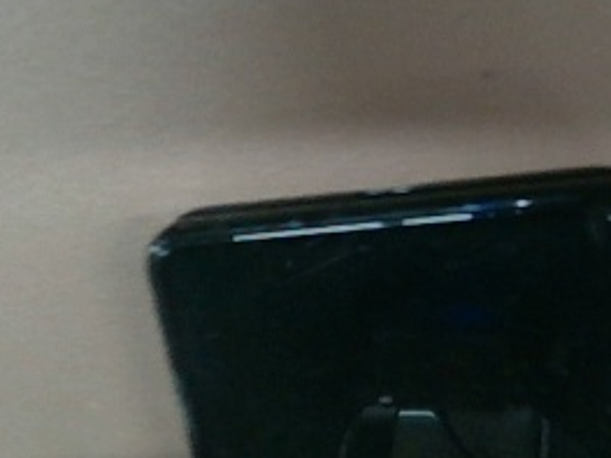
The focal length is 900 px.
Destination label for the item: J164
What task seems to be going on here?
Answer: The camera seems to be held close over a flat item on a plain surface, perhaps to pick it up.
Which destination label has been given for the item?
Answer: J164
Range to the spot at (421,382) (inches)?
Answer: ~5.2 inches
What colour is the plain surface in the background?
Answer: It is a dull beige or greyish brown.
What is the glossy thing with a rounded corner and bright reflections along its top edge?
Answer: A flat, dark, shiny item, possibly an electronic device
